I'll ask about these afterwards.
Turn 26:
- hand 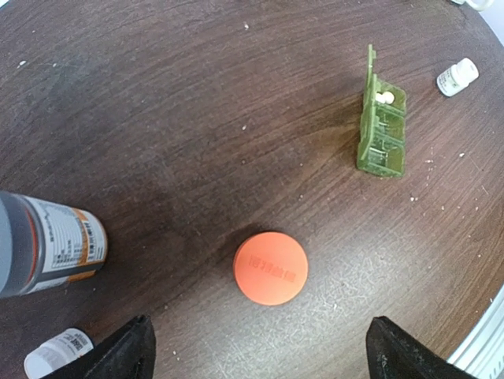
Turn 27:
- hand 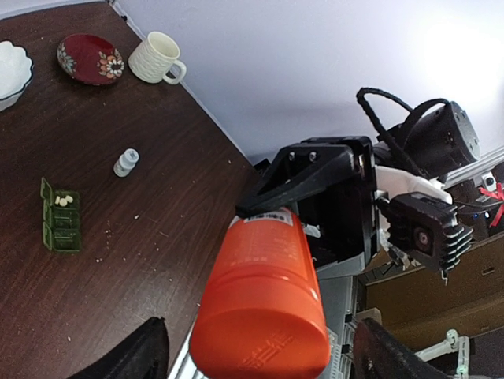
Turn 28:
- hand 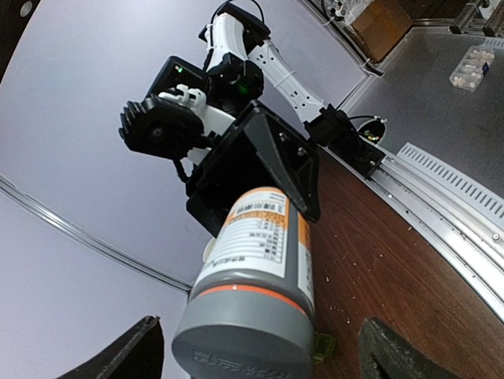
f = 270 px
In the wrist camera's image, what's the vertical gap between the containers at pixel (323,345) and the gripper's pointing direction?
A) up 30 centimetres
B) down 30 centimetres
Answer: B
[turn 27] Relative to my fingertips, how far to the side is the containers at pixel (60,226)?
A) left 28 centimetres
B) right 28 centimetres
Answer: A
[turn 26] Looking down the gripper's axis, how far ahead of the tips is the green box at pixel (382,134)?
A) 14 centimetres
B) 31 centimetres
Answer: A
